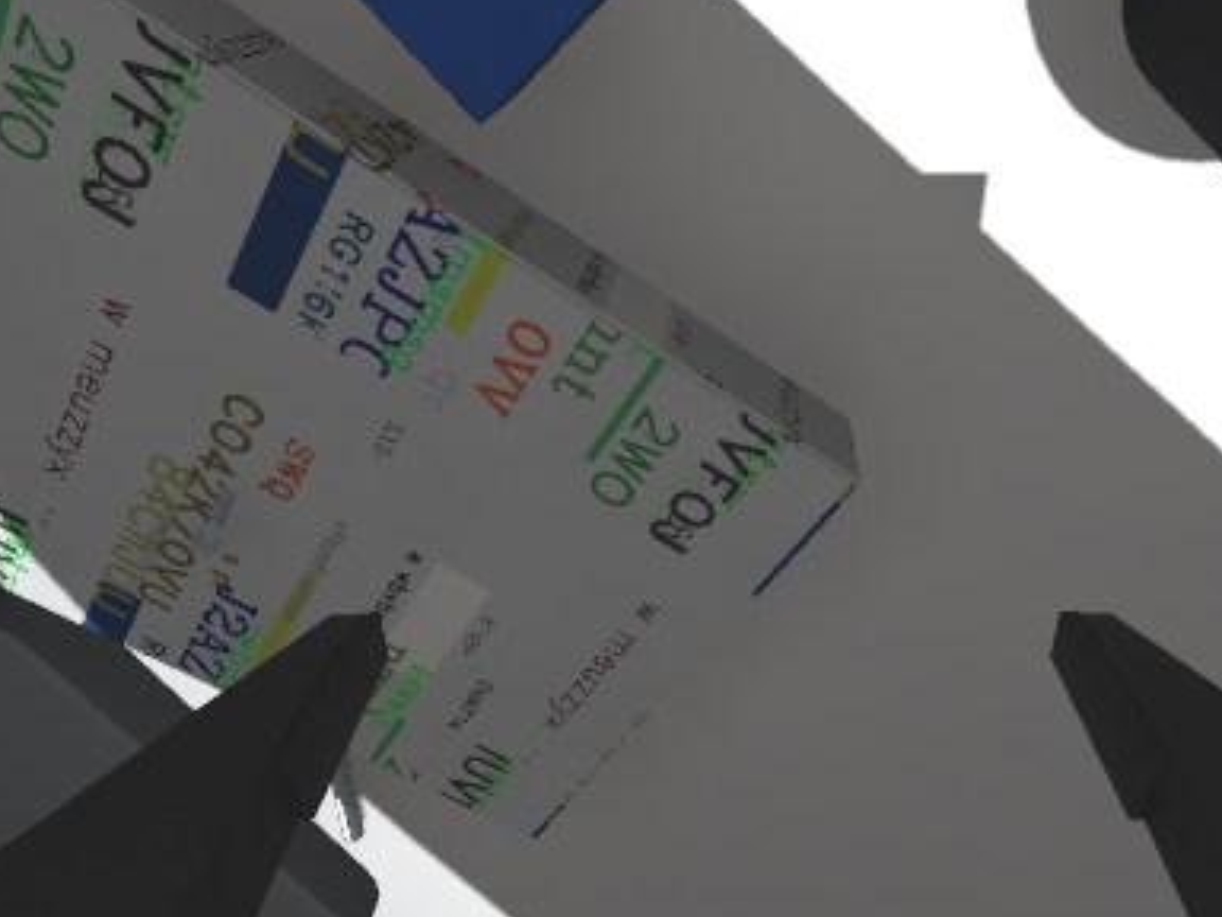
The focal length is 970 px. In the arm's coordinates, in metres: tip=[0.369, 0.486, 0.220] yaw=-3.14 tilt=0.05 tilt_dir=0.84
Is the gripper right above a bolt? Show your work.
Bolt: at (214, 523)
Going straight down, the gripper lands at: (737, 242)
Gap right in the image ≈ -0.104 m
Gap up in the image ≈ -0.048 m
Image right, in the arm's axes = (cos(yaw), sin(yaw)) = (cos(-3.14), sin(-3.14)) = (-1.000, -0.002)
Image up, in the arm's axes = (-sin(yaw), cos(yaw)) = (0.002, -1.000)
Move = gap right * image right + gap up * image up = -0.104 * (-1.000, -0.002) + (-0.048) * (0.002, -1.000) = (0.104, 0.048) m
Target = tip + move = (0.369, 0.486) + (0.104, 0.048) = (0.473, 0.534) m
Length of the move = sqrt(0.104^2 + 0.048^2) = 0.115 m
Lined up (within 0.02 m)? 0.115 >= 0.02, so no
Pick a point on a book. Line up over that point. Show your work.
Book: at (303, 361)
Going straight down, the gripper lands at: (737, 242)
Gap right in the image ≈ -0.080 m
Gap up in the image ≈ -0.014 m
Image right, in the arm's axes = (cos(yaw), sin(yaw)) = (cos(-3.14), sin(-3.14)) = (-1.000, -0.002)
Image up, in the arm's axes = (-sin(yaw), cos(yaw)) = (0.002, -1.000)
Move = gap right * image right + gap up * image up = -0.080 * (-1.000, -0.002) + (-0.014) * (0.002, -1.000) = (0.080, 0.014) m
Target = tip + move = (0.369, 0.486) + (0.080, 0.014) = (0.449, 0.500) m
Length of the move = sqrt(0.080^2 + 0.014^2) = 0.081 m
Lined up before moving (within 0.02 m)? 0.081 >= 0.02, so no
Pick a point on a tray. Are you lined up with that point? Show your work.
Tray: at (36, 749)
Going straight down, the gripper lands at: (737, 242)
Gap right in the image ≈ -0.197 m
Gap up in the image ≈ -0.144 m
Image right, in the arm's axes = (cos(yaw), sin(yaw)) = (cos(-3.14), sin(-3.14)) = (-1.000, -0.002)
Image up, in the arm's axes = (-sin(yaw), cos(yaw)) = (0.002, -1.000)
Move = gap right * image right + gap up * image up = -0.197 * (-1.000, -0.002) + (-0.144) * (0.002, -1.000) = (0.197, 0.144) m
Target = tip + move = (0.369, 0.486) + (0.197, 0.144) = (0.566, 0.630) m
Length of the move = sqrt(0.197^2 + 0.144^2) = 0.244 m
Lined up (within 0.02 m)? 0.244 >= 0.02, so no
